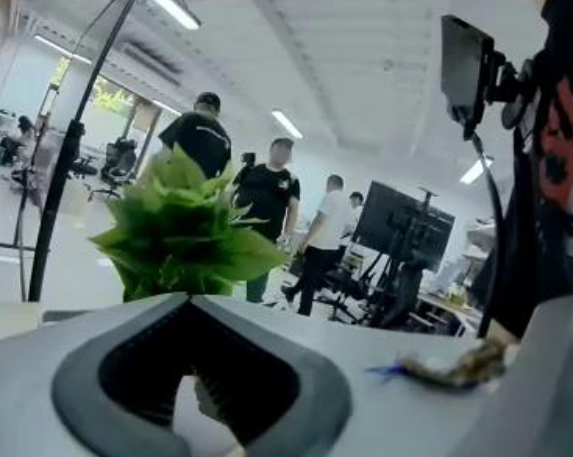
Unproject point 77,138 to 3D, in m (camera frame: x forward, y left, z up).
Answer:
(0.392, 0.499, 0.206)

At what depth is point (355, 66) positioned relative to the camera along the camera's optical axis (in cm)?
240.8

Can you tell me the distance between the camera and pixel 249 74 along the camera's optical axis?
125.34 inches

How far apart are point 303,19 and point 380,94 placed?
148.2cm

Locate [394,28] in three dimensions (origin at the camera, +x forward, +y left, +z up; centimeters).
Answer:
(166.6, -109.3, 166.2)

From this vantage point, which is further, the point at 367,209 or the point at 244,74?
the point at 244,74

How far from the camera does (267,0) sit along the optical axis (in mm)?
1565

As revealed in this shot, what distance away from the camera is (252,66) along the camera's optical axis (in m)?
2.91

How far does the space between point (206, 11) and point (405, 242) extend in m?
3.31

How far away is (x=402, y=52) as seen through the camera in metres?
1.94

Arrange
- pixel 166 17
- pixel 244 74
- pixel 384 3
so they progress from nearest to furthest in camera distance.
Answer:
pixel 384 3
pixel 166 17
pixel 244 74

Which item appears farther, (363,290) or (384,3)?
(363,290)

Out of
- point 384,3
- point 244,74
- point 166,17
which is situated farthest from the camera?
point 244,74

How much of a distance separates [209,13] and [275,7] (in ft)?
2.69

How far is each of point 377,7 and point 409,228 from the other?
2.10 meters

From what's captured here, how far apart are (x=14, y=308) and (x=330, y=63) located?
3264 millimetres

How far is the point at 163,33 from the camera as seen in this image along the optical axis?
2148 mm

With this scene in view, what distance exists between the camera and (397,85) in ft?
8.25

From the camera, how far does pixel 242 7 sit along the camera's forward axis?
1.71 m

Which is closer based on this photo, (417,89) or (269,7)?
(269,7)

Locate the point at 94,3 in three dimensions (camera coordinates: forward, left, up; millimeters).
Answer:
(1495, 2339, 2947)

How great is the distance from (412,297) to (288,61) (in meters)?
2.78

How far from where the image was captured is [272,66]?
280.7 centimetres
